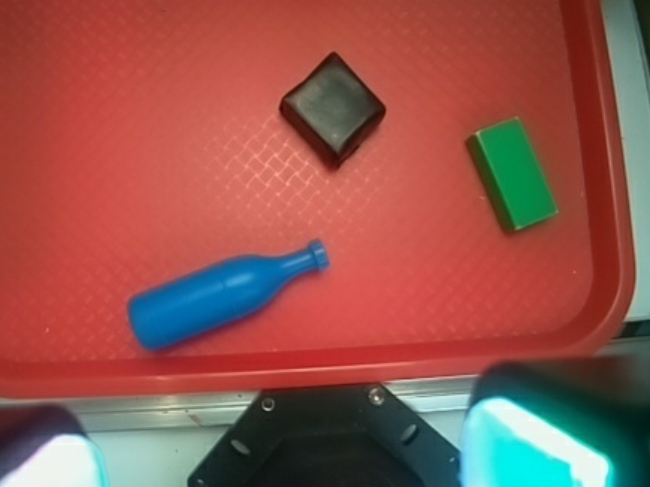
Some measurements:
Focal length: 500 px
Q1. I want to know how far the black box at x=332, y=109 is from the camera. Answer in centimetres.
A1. The depth is 29 cm.

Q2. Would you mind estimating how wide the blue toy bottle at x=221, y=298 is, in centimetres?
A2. Somewhere near 3 cm.

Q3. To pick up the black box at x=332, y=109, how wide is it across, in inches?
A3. Somewhere near 2 in.

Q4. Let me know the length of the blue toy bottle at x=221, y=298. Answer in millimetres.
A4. It comes to about 117 mm.

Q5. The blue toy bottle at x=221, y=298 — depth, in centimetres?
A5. That's 27 cm.

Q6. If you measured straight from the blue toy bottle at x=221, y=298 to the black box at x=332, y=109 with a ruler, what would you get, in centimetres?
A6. Somewhere around 13 cm.

